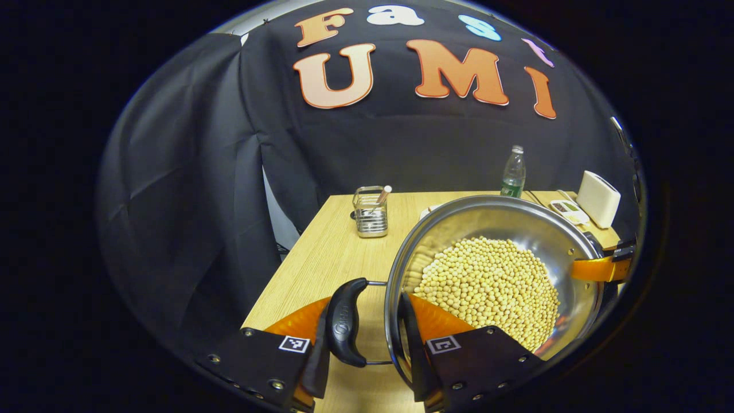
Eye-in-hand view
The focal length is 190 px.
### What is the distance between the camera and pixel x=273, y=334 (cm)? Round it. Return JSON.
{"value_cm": 6}

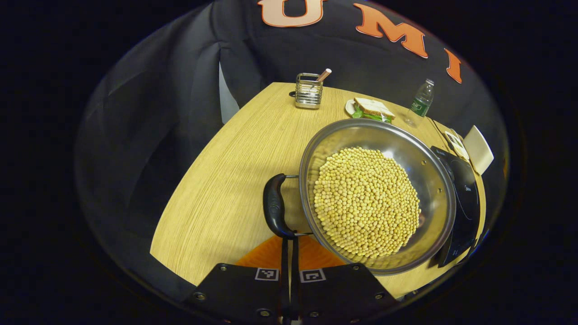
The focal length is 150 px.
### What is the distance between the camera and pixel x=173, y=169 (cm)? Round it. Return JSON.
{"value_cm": 53}

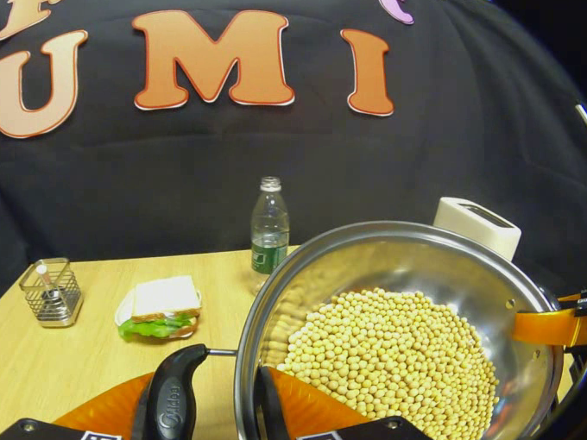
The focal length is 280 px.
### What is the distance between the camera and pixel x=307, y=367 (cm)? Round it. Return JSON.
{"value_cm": 17}

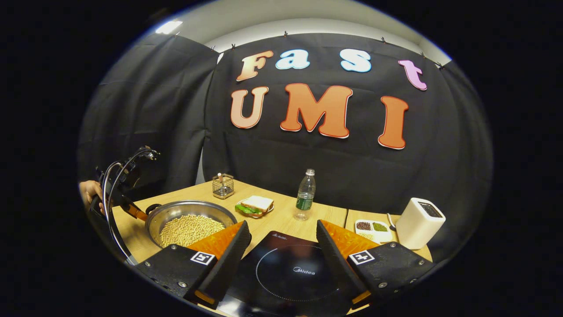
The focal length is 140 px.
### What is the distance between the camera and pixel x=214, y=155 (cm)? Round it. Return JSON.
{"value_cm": 103}

